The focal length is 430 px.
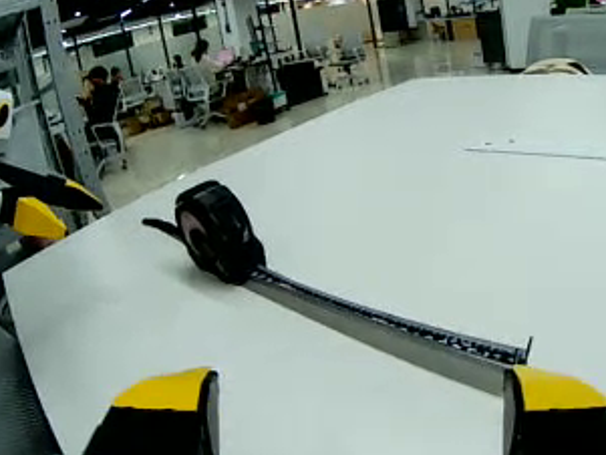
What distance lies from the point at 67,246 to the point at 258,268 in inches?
14.39

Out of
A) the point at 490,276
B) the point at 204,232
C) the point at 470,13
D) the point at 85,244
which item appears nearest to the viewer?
the point at 490,276

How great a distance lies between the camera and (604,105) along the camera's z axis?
1.963 feet

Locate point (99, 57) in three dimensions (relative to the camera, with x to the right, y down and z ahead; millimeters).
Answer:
(-2935, -2251, 5145)

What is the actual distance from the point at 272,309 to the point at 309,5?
226.66 inches

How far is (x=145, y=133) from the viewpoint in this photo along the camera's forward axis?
5.463m

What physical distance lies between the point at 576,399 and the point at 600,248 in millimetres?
275

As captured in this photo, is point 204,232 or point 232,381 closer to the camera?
point 232,381

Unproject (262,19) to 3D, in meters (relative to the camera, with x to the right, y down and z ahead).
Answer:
(-0.625, -2.842, 5.360)

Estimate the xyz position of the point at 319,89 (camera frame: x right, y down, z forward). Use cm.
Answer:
(16.9, -161.4, 481.1)

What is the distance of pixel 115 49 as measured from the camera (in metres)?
5.202

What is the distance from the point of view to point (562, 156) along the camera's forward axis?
0.457 meters

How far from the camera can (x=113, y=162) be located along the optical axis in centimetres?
456.9

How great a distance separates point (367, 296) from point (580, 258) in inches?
6.81

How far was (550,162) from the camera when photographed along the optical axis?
0.454 meters

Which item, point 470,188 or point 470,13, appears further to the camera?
point 470,13

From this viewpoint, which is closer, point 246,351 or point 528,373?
point 528,373

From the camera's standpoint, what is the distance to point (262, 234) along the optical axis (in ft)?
1.527

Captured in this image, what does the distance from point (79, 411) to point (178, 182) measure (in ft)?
1.704

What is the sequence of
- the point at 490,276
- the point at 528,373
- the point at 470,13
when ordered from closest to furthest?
the point at 528,373 < the point at 490,276 < the point at 470,13

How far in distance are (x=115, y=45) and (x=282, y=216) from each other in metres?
5.932

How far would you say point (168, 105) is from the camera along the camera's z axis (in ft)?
17.628

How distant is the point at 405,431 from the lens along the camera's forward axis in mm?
205
